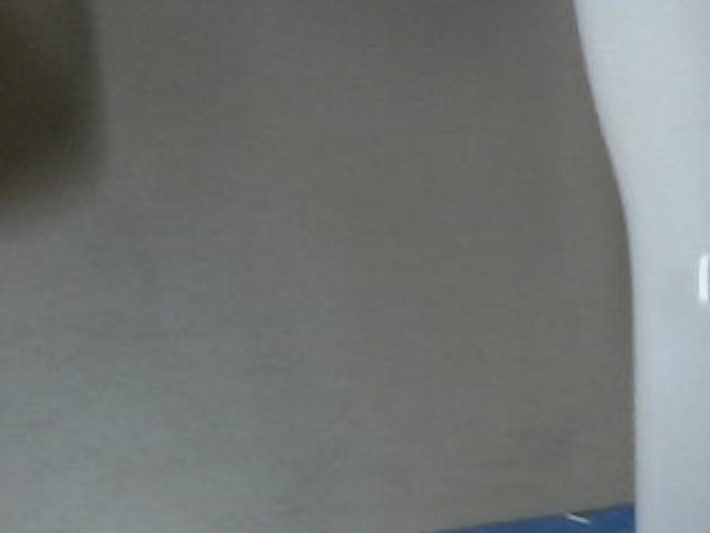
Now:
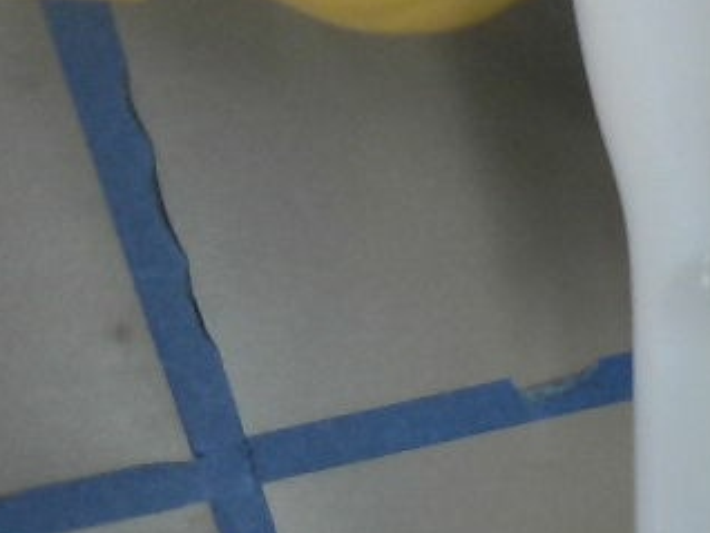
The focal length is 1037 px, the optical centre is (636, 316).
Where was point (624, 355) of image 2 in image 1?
out of view
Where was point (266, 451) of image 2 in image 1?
out of view
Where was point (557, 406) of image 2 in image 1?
out of view
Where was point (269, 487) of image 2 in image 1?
out of view
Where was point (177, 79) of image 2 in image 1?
out of view
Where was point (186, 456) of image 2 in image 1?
out of view
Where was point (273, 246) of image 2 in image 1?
out of view
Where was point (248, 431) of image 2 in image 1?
out of view
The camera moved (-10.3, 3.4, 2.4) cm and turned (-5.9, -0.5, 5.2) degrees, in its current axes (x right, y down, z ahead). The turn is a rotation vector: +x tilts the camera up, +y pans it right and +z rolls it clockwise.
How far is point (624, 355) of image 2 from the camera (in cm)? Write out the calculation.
Same point in image 1: out of view, so can't triangulate
Estimated depth ~ 19.7 cm
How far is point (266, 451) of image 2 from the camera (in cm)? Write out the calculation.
Same point in image 1: out of view, so can't triangulate
Estimated depth ~ 19.0 cm
